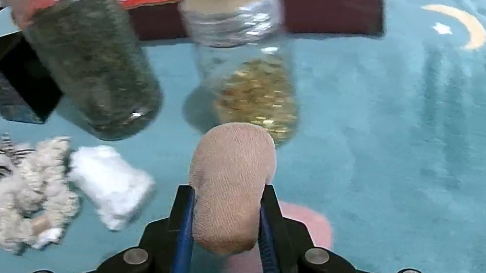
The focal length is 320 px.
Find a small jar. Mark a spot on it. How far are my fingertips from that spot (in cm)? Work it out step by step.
Where the fingertips would meet: pixel (225, 202), depth ≈ 12.9 cm
Small jar: pixel (232, 16), depth ≈ 11.1 cm
Ahead = object depth - fingertip depth = 11.1 - 12.9 = -1.8 cm
Right of the fingertips ≈ 0.2 cm
Down from the fingertips ≈ -7.3 cm
Total distance = √(ahead² + right² + down²) = √((-1.8)² + 0.2² + (-7.3)²) = 7.5 cm
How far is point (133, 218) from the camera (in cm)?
15.0
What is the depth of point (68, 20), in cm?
13.7
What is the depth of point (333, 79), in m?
0.183
